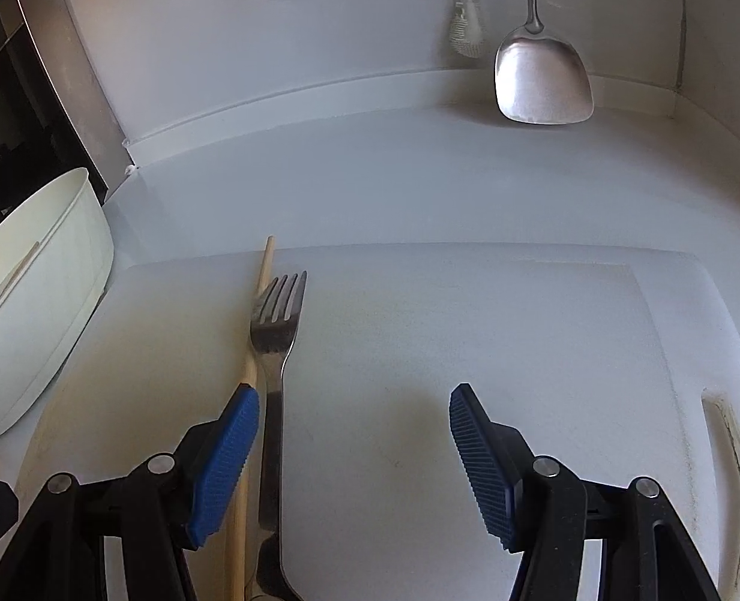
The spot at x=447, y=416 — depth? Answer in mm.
127 millimetres
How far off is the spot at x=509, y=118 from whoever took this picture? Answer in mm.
289 millimetres
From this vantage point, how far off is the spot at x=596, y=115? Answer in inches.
11.9 inches
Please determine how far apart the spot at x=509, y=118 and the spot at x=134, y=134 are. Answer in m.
0.478 metres
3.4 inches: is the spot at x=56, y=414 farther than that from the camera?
yes
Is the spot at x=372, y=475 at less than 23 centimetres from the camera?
yes
